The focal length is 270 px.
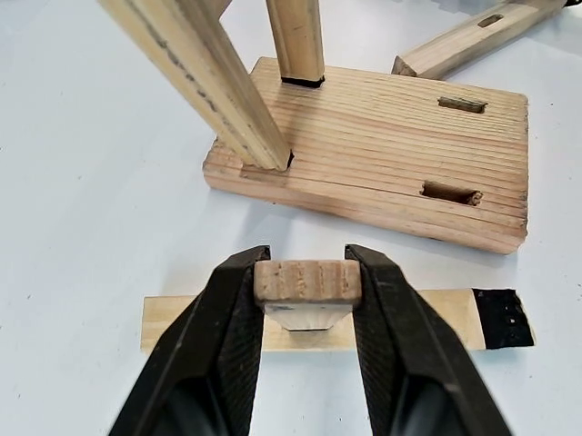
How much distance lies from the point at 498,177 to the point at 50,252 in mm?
319

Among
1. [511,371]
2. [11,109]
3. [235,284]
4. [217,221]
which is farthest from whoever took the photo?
[11,109]

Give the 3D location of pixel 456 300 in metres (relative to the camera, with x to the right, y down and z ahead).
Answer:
(0.090, 0.038, 0.162)

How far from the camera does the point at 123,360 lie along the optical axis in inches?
6.96

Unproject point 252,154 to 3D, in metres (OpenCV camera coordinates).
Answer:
(-0.030, -0.050, 0.170)

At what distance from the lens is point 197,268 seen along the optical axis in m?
0.196

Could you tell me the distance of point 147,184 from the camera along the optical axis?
0.741 ft

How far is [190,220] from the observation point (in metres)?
0.211

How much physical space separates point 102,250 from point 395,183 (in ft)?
0.706

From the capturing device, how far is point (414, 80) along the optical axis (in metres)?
0.210

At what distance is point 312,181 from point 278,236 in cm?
4.7

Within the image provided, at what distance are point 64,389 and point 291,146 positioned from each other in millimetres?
215

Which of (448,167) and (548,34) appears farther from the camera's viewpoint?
(548,34)

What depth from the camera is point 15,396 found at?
17.1 cm

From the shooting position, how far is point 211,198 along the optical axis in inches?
8.54

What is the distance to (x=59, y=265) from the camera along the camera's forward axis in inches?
8.01

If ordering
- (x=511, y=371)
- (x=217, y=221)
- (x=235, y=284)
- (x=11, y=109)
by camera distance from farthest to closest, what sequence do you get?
(x=11, y=109), (x=217, y=221), (x=511, y=371), (x=235, y=284)

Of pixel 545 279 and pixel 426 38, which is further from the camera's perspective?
pixel 426 38

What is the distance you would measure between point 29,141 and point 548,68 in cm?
48.4

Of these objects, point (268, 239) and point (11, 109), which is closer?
point (268, 239)

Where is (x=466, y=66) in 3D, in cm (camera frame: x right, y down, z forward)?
(15.2, -15.5, 25.3)

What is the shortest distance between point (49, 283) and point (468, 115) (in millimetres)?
322

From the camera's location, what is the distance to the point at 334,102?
0.206 meters
